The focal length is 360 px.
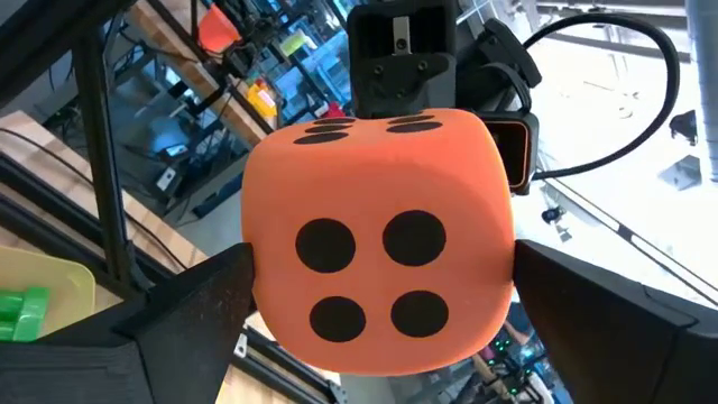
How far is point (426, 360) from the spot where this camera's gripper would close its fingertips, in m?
0.032

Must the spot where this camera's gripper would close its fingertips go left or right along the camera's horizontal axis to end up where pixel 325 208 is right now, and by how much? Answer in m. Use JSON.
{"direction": "left", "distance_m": 0.019}

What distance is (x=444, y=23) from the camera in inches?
7.51

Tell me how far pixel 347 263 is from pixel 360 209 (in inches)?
0.64

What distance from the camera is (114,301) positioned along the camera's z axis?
0.454 metres

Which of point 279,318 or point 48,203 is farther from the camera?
point 48,203

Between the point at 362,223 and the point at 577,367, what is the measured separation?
6.0 centimetres

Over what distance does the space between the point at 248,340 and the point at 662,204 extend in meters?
3.487

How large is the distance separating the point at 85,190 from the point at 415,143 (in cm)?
58.6

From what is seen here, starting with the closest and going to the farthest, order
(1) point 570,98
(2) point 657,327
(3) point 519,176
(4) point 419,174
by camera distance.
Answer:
(2) point 657,327 → (4) point 419,174 → (3) point 519,176 → (1) point 570,98

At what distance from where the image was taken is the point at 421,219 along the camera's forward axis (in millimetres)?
100

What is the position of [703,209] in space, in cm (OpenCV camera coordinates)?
(240.8, 6.8, 251.4)

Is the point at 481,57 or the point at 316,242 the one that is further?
the point at 481,57

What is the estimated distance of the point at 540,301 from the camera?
9.4cm

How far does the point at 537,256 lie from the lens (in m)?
0.095

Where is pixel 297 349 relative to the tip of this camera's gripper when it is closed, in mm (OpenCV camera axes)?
(-29, 28, 3)

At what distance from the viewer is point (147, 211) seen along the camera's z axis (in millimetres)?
615

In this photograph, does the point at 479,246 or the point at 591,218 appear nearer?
the point at 479,246

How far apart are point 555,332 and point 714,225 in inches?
133.78

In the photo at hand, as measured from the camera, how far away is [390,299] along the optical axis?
106 mm

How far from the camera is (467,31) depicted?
27.0 centimetres

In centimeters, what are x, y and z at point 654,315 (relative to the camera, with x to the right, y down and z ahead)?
(5.1, 2.0, 6.3)

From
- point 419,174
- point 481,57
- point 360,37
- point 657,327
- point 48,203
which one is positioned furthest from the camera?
point 48,203

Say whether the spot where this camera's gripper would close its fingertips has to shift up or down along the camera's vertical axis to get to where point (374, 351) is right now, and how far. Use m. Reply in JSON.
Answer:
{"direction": "down", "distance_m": 0.028}

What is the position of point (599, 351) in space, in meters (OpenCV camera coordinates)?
(0.050, 0.031, 0.075)

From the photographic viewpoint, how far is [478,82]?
27.2cm

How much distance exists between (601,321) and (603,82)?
155.89 inches
